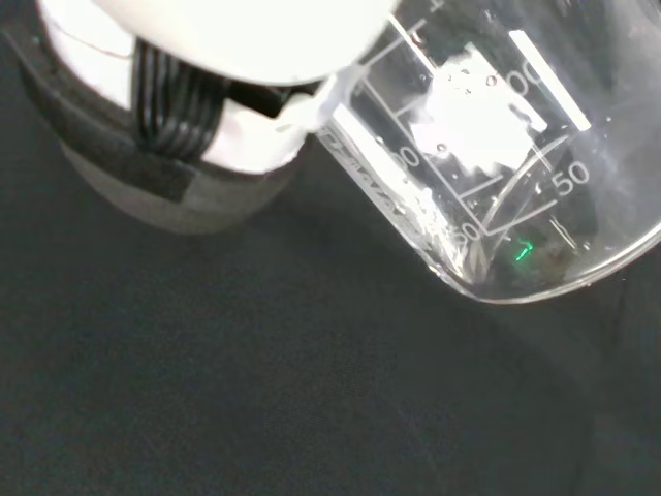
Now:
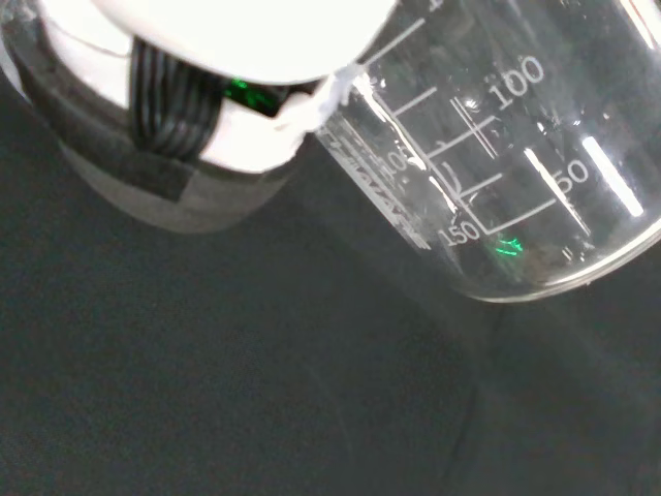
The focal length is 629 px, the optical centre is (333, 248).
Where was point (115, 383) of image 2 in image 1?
[182, 415]
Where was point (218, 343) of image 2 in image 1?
[288, 373]
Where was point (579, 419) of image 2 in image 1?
out of view
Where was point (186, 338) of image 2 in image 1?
[254, 367]
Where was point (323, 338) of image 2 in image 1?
[403, 366]
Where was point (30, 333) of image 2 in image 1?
[97, 364]
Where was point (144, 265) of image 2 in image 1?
[207, 294]
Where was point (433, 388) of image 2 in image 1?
[538, 422]
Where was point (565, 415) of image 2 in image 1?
out of view
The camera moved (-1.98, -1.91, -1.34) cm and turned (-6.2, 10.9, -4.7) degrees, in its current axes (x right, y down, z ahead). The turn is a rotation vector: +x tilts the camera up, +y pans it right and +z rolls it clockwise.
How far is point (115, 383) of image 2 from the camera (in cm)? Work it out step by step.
Match in image 1: (182, 415)
Lens distortion: small
With the camera's turn undone = (182, 415) rotated by (6.2, -10.9, 4.7) degrees = (41, 334)
Parallax in x = 41 - 115 = -74 px
Pixels from centre = 41 - 333 = -292 px
Depth = (focal length * move right - pixels from centre * move ahead) / parallax = (629 * (-1.98) - (-292) * (-1.34)) / (-74) = (-1245.42 - 391.28) / (-74) = -1636.7 / (-74) = 22.1 cm
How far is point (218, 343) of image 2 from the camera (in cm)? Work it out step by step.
Match in image 1: (288, 373)
Lens distortion: small
With the camera's turn undone = (288, 373) rotated by (6.2, -10.9, 4.7) degrees = (159, 297)
Parallax in x = 159 - 218 = -59 px
Pixels from centre = 159 - 333 = -174 px
Depth = (focal length * move right - pixels from centre * move ahead) / parallax = (629 * (-1.98) - (-174) * (-1.34)) / (-59) = (-1245.42 - 233.16) / (-59) = -1478.58 / (-59) = 25.1 cm
